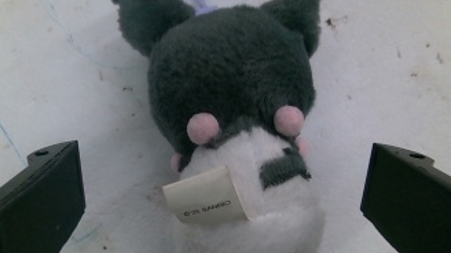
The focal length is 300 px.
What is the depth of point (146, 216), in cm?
13.6
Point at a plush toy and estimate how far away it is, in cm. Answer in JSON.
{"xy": [231, 85], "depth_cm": 9.6}
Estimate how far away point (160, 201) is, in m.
0.138
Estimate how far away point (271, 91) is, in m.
0.098
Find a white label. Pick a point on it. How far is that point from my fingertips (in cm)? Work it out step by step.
Where the fingertips would meet: at (218, 157), depth ≈ 11.4 cm
White label: at (204, 201), depth ≈ 7.7 cm
Ahead = object depth - fingertip depth = 7.7 - 11.4 = -3.7 cm
Right of the fingertips ≈ -0.7 cm
Down from the fingertips ≈ 0.9 cm
Total distance = sqrt(ahead^2 + right^2 + down^2) = sqrt((-3.7)^2 + (-0.7)^2 + 0.9^2) = 3.9 cm
